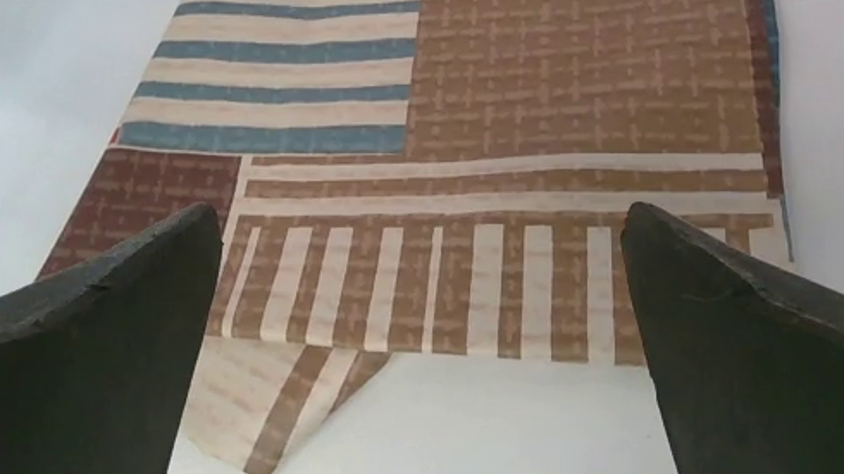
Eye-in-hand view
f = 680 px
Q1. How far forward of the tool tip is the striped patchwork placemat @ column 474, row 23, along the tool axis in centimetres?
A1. About 18.1 centimeters, forward only.

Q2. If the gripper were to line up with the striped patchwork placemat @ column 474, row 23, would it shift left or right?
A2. Hmm, right.

